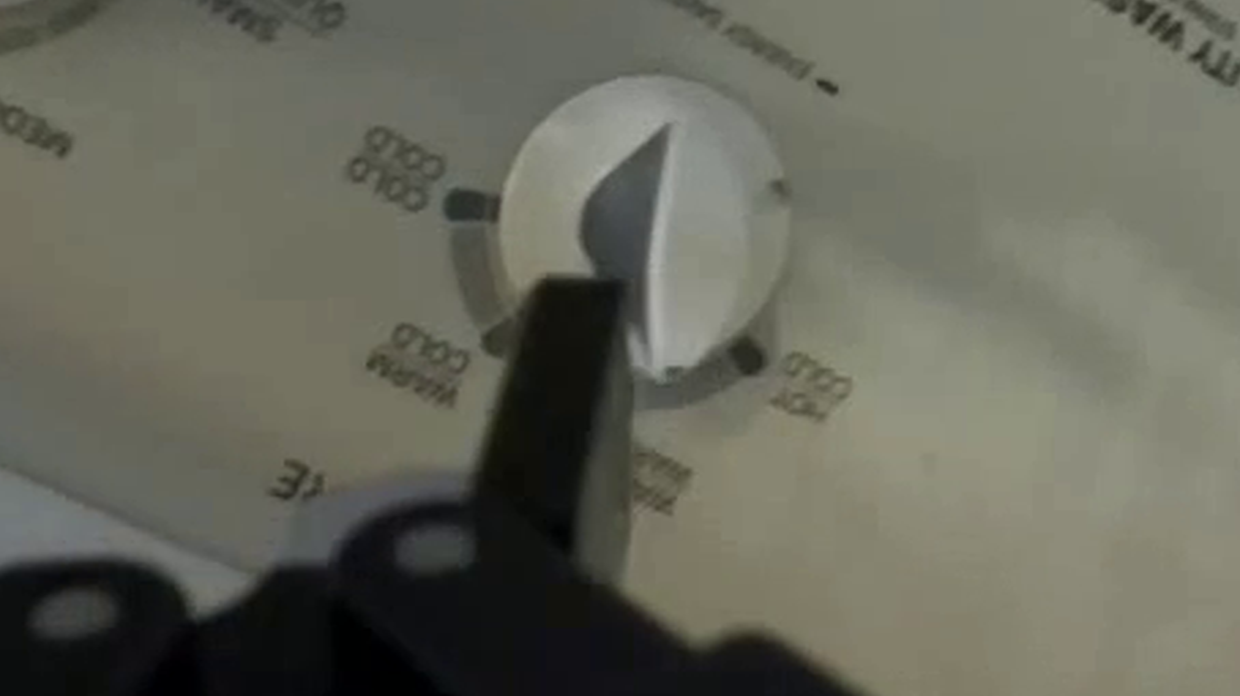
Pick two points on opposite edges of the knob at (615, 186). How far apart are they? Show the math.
Actual span ≈ 3.8 cm
Edges: (533, 128), (769, 295)
Span in pixels = √((769 − 533)² + (295 − 128)²) = 289 px
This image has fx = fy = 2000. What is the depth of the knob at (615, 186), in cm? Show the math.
Depth = focal length × actual span / span in pixels = 2000 × 3.8 / 289 = 26.3 cm
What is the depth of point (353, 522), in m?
0.12
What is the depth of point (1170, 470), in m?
0.30
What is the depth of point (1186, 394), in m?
0.30
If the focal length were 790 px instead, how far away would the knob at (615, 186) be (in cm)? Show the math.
Depth = focal length × actual span / span in pixels = 790 × 3.8 / 289 = 10.4 cm
